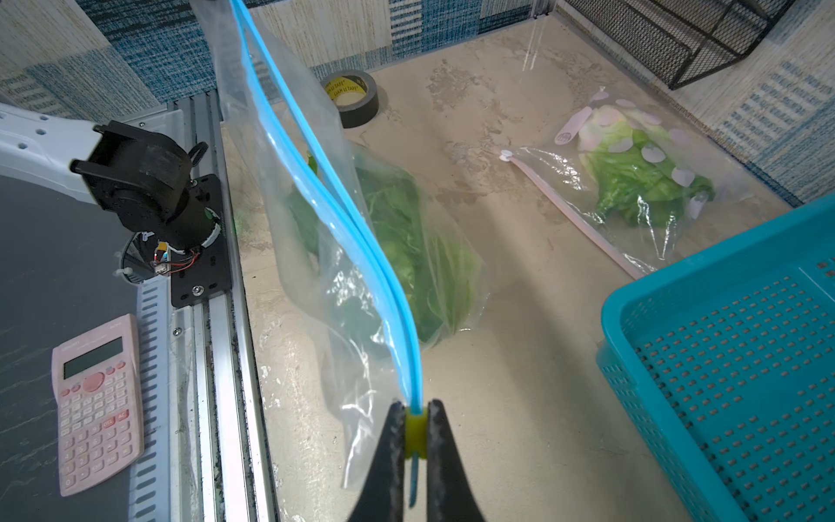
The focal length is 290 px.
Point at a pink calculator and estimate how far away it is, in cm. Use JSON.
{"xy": [97, 406], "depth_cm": 31.1}
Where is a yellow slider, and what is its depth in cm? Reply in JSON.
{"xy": [415, 429], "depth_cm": 9.0}
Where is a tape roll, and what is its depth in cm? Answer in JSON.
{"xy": [354, 97], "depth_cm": 53.7}
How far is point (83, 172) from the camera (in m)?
0.273
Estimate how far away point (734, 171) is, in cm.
44.5
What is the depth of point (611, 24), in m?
0.548
